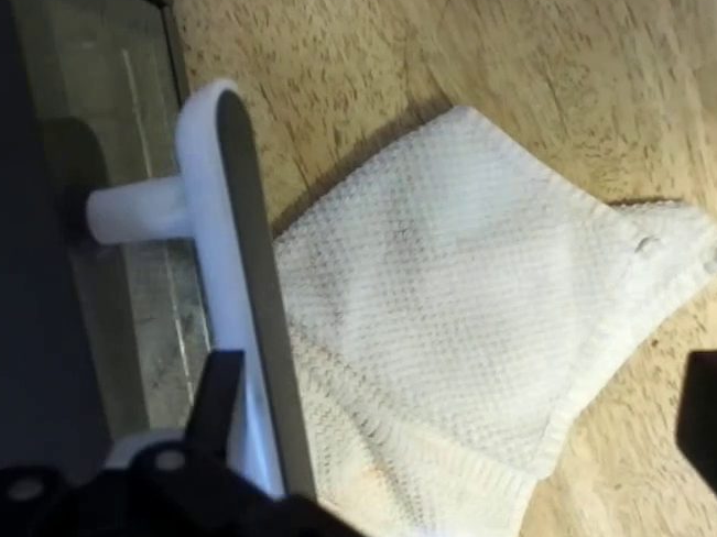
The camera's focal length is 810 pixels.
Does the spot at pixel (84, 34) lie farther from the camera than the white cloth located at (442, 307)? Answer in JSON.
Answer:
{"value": false}
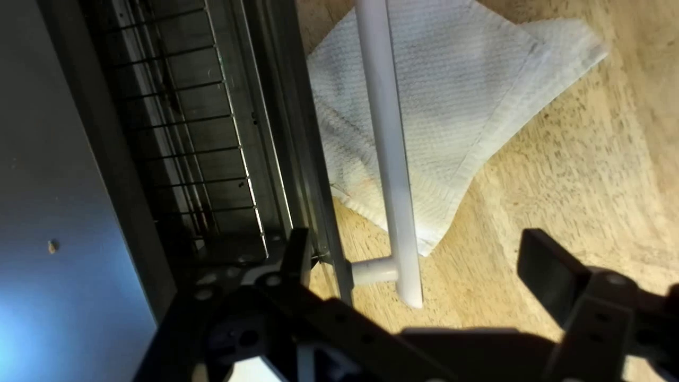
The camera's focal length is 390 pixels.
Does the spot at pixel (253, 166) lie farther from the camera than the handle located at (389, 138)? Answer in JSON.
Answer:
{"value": true}
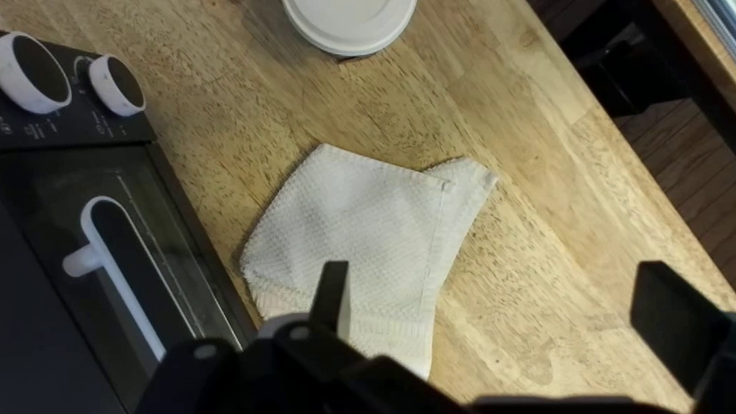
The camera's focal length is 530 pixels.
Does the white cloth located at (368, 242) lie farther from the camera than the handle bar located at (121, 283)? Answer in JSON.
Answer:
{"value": true}
